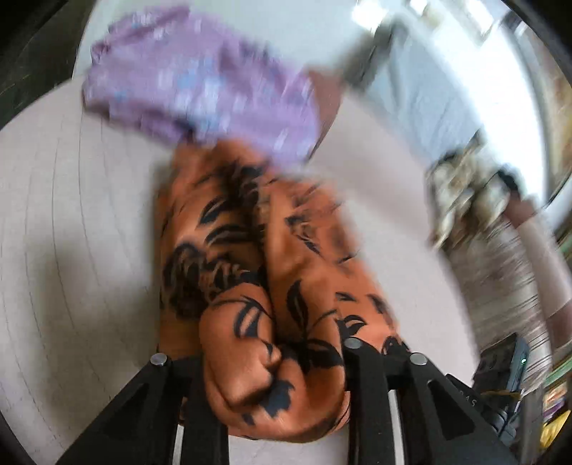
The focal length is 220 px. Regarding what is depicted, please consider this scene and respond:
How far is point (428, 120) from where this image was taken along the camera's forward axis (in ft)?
1.840

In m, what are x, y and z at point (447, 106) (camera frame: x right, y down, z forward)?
(0.598, -0.513, 0.519)

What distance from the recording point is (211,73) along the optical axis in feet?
0.905

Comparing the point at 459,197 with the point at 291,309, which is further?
the point at 459,197

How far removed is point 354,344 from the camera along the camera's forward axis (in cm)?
8.0

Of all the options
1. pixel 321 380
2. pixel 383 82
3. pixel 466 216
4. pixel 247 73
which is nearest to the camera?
pixel 321 380

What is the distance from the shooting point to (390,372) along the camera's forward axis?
67mm

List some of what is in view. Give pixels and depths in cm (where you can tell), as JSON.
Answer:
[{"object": "grey cloth", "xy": [429, 90], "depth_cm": 48.2}, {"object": "striped cushion", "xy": [501, 278]}, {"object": "beige quilted sofa seat", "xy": [72, 215]}, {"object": "purple floral garment", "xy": [200, 82], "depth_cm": 21.7}]

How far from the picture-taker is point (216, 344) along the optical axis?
7.1 cm

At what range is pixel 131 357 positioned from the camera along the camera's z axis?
11.2 centimetres

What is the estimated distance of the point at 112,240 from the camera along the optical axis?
0.148 m

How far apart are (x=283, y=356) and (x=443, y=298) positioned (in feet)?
2.246

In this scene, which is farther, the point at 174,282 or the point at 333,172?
the point at 333,172

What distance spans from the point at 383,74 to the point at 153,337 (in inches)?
30.24

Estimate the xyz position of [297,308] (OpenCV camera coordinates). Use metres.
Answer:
(0.005, 0.027, 0.092)

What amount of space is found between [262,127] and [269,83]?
10.9cm

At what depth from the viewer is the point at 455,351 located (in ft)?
1.360

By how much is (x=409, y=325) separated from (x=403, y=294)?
2.72 inches
